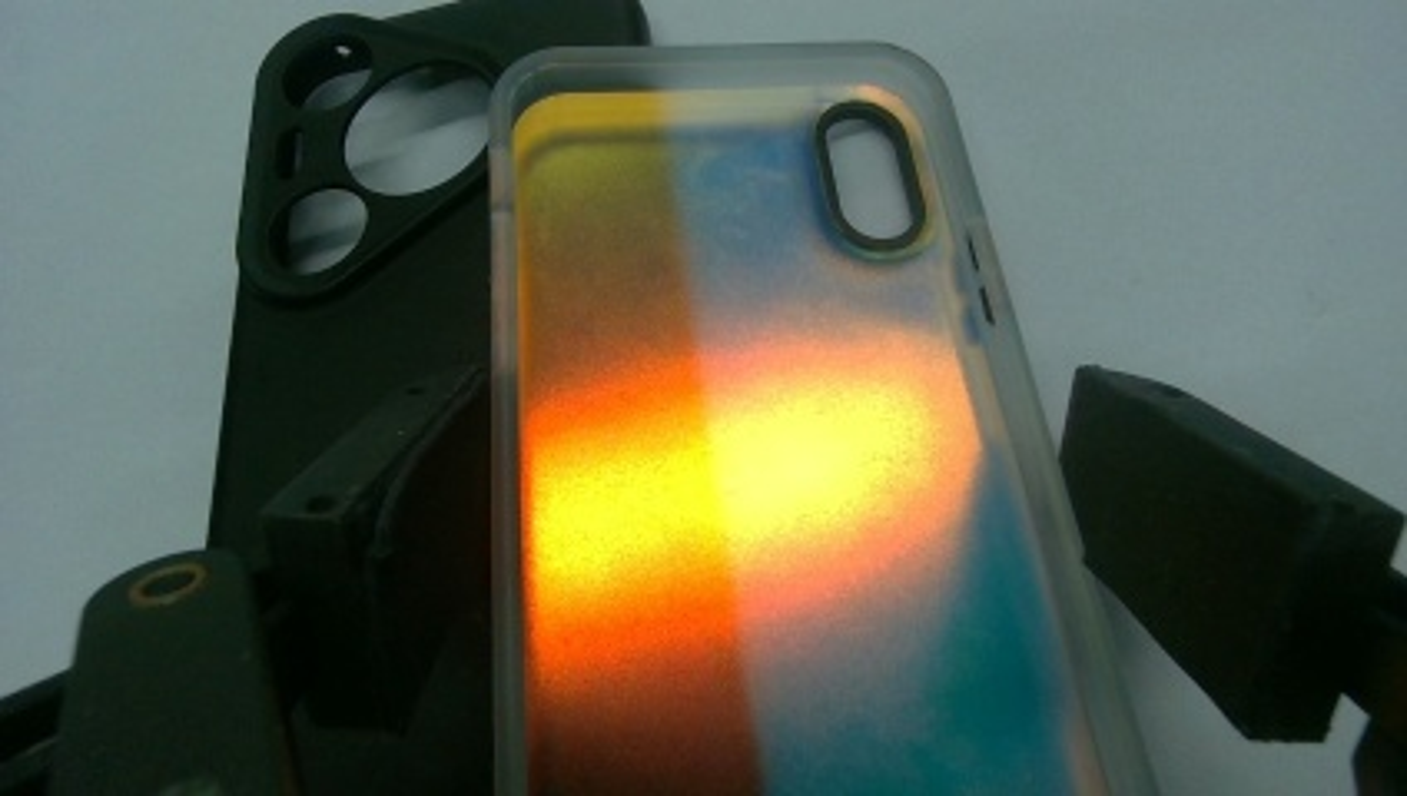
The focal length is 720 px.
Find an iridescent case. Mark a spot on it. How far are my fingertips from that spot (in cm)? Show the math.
Where the fingertips would meet: at (767, 411), depth ~ 11.2 cm
Iridescent case: at (798, 618), depth ~ 8.3 cm
Forward = object depth - fingertip depth = 8.3 - 11.2 = -2.9 cm
Right of the fingertips ~ 0.1 cm
Down from the fingertips ~ 2.3 cm
Straight-line distance = sqrt(forward**2 + right**2 + down**2) = sqrt((-2.9)**2 + 0.1**2 + 2.3**2) = 3.7 cm
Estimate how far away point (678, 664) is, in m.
0.081
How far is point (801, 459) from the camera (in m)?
0.089
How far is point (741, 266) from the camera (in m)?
0.097
